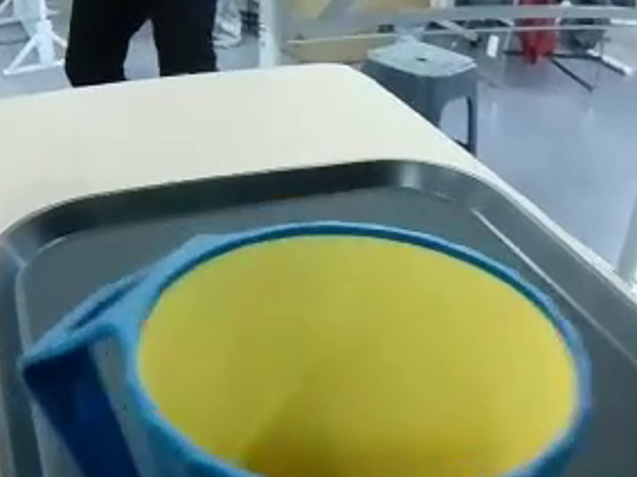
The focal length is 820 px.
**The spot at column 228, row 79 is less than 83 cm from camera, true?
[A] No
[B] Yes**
B

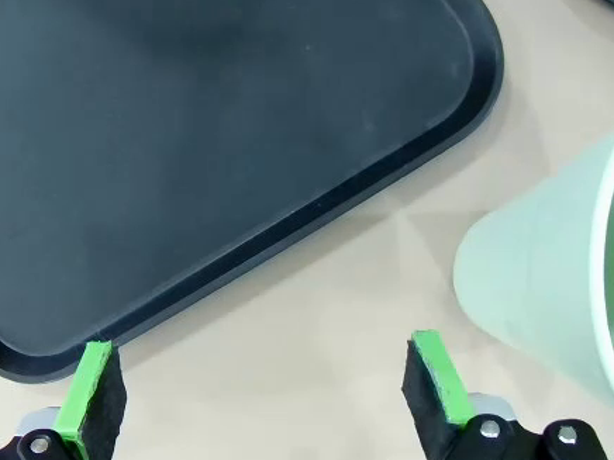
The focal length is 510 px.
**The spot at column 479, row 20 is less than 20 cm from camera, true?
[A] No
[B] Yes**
A

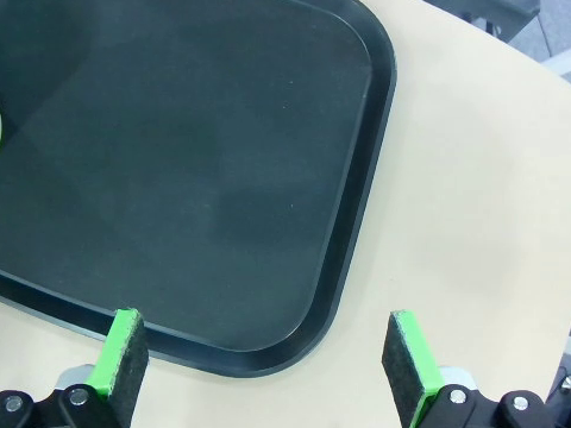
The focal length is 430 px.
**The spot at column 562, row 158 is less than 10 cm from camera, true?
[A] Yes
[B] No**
B

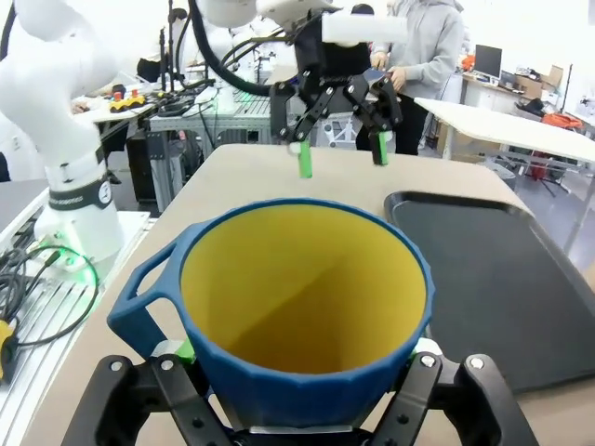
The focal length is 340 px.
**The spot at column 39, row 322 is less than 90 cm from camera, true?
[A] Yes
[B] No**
A

